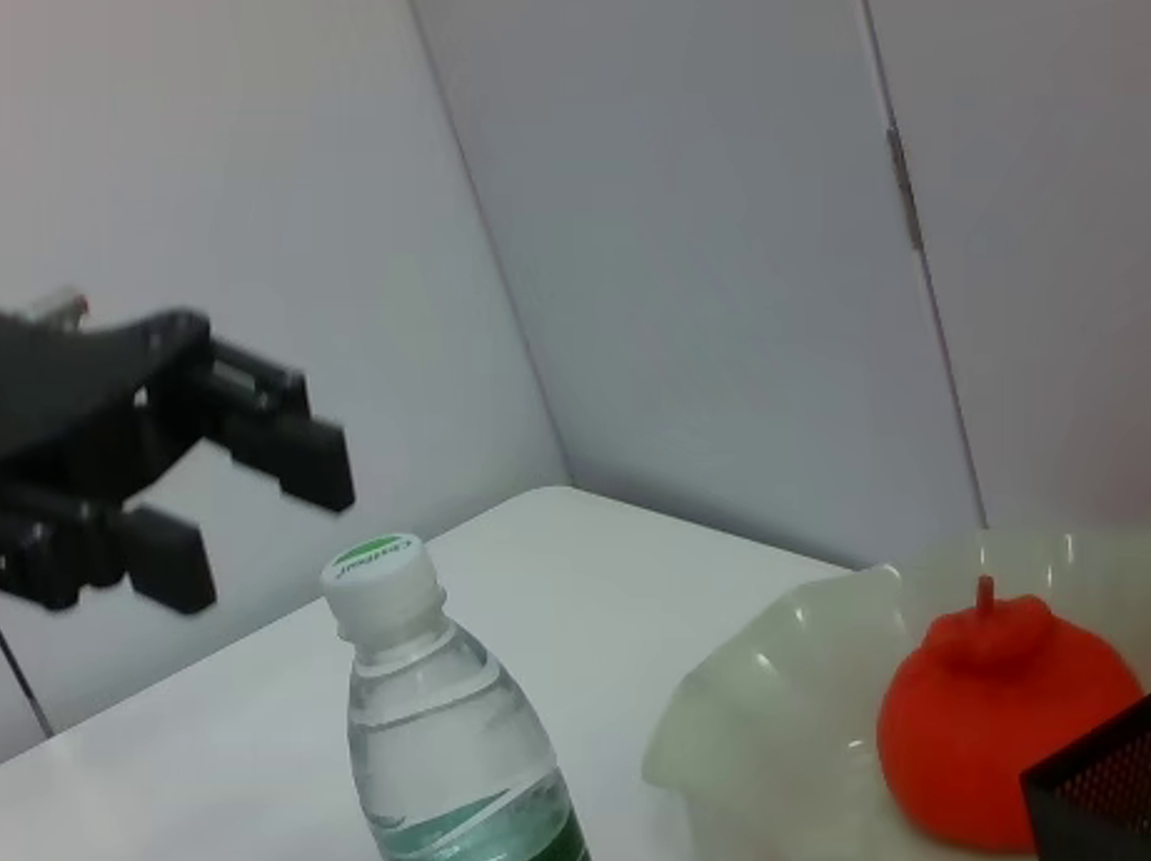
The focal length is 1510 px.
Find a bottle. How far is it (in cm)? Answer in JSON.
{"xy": [453, 757], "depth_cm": 43.0}
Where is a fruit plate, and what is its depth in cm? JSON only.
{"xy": [762, 739], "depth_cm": 55.4}
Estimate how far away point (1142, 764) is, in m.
0.369
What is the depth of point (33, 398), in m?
0.363
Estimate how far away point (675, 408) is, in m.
0.814
